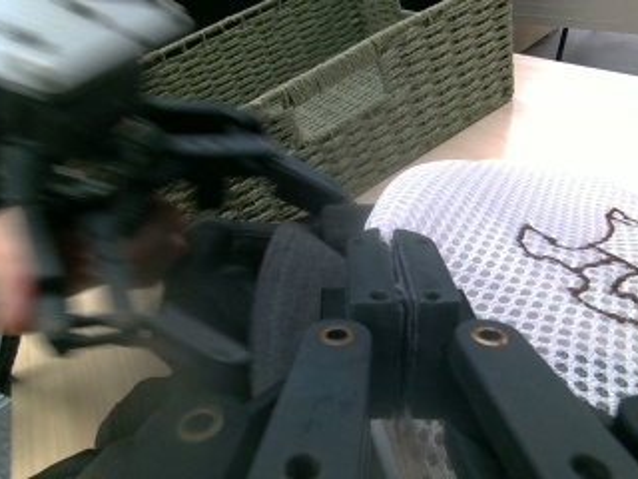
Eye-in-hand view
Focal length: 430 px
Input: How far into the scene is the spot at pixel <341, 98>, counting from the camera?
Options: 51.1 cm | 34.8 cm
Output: 34.8 cm
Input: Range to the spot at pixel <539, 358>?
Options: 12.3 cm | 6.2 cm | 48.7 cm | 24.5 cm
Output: 6.2 cm
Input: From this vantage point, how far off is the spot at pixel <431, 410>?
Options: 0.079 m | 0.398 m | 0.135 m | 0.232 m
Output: 0.079 m
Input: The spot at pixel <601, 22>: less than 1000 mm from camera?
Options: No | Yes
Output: No
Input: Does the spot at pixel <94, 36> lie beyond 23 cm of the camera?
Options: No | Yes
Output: No
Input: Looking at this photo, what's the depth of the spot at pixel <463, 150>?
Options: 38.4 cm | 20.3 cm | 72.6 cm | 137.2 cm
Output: 38.4 cm
